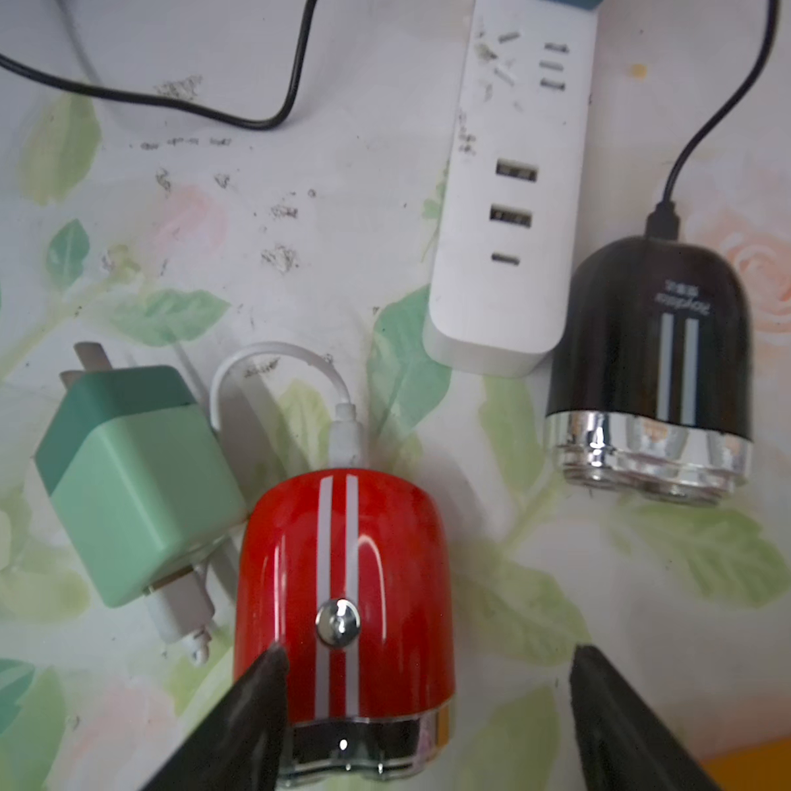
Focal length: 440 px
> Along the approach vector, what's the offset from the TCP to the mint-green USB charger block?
about 1.0 inches
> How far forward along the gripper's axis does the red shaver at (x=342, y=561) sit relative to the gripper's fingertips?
about 0.5 inches
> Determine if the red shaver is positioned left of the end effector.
yes
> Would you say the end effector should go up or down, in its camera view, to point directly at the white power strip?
up
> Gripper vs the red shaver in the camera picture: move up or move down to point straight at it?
up
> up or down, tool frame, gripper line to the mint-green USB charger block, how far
1.3 inches up
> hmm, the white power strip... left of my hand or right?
right
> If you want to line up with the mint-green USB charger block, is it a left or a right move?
left
